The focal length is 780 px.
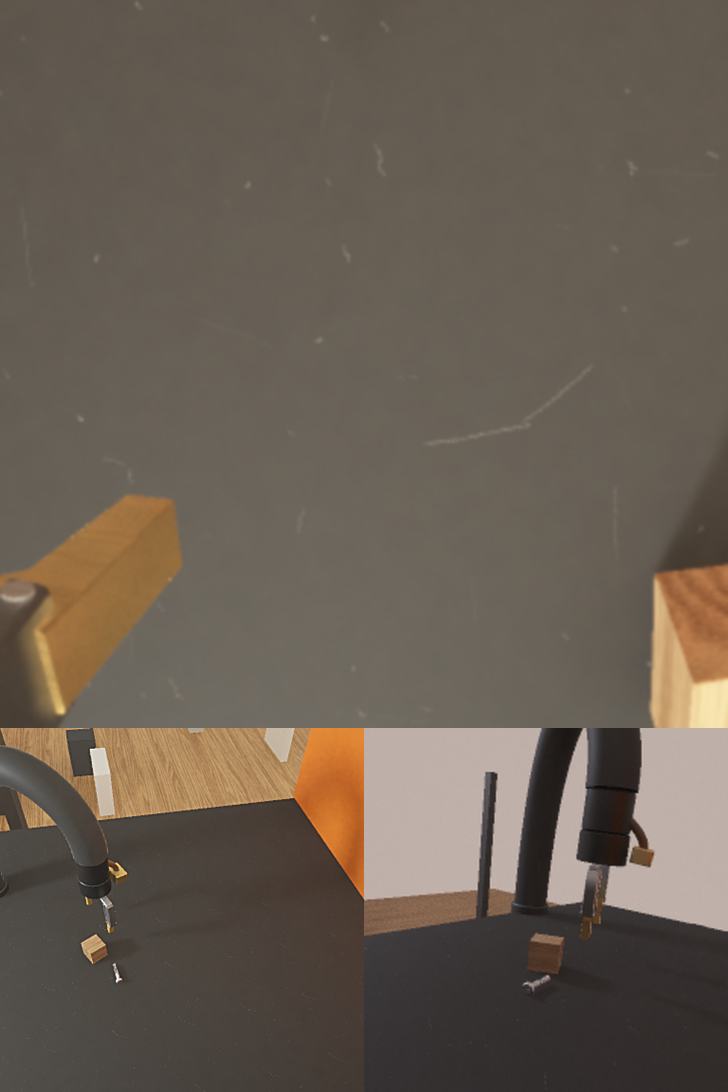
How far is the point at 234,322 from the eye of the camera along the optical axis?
0.173 m

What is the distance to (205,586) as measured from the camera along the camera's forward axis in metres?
0.194

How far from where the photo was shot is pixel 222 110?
16.2 centimetres

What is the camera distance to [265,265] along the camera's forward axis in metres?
0.169

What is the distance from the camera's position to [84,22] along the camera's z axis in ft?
0.532

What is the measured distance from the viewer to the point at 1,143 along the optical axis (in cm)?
17.3

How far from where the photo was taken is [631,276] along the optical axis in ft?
0.510
